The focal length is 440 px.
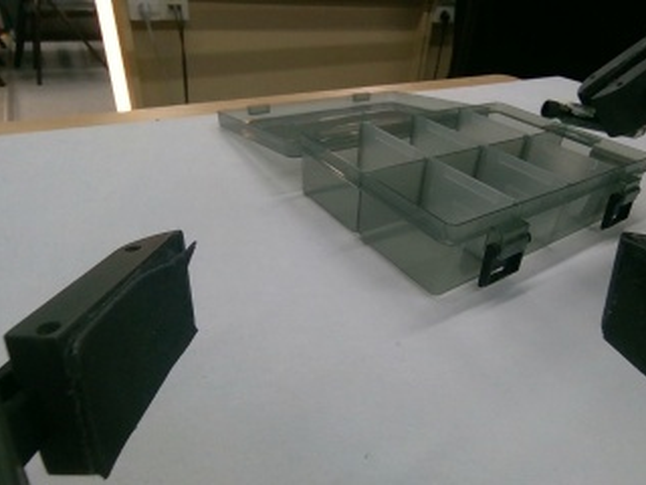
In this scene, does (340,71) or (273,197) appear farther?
(340,71)

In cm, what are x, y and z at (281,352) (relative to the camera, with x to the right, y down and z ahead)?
(-1.7, 4.5, 18.1)

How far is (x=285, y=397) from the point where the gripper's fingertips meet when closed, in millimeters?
78

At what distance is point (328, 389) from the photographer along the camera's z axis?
0.548ft

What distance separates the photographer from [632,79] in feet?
0.58

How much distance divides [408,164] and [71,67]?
359.8 cm

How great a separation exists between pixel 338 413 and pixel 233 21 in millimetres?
1579

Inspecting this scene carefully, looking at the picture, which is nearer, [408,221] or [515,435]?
[515,435]

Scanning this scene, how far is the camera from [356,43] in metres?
1.73

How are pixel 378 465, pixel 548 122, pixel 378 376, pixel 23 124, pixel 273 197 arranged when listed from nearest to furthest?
pixel 378 465
pixel 378 376
pixel 273 197
pixel 548 122
pixel 23 124

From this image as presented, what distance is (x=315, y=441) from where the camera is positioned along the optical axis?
149 mm

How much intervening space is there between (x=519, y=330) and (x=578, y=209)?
96 mm

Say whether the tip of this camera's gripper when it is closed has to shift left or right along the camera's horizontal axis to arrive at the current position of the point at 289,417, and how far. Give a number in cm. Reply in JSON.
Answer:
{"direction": "left", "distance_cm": 2.9}

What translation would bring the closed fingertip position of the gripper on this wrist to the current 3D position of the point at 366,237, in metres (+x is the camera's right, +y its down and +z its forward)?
(0.008, -0.010, 0.133)

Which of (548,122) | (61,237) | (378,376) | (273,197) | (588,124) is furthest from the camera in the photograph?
(548,122)

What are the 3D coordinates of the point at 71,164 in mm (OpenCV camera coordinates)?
(-174, -54, 315)

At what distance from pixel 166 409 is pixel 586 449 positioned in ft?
0.49

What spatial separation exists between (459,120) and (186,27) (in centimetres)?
135.5

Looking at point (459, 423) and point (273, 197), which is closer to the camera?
point (459, 423)

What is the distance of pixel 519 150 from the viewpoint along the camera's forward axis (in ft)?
0.97

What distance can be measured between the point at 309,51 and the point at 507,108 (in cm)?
145.9

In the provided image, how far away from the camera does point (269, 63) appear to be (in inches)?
63.70

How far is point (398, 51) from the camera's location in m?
1.84

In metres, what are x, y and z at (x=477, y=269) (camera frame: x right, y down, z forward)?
(0.078, 0.014, 0.215)

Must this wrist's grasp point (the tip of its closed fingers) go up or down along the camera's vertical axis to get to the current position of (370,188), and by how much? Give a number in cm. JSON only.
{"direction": "up", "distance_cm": 3.5}

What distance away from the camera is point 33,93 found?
260.8cm

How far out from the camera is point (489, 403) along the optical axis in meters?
0.16
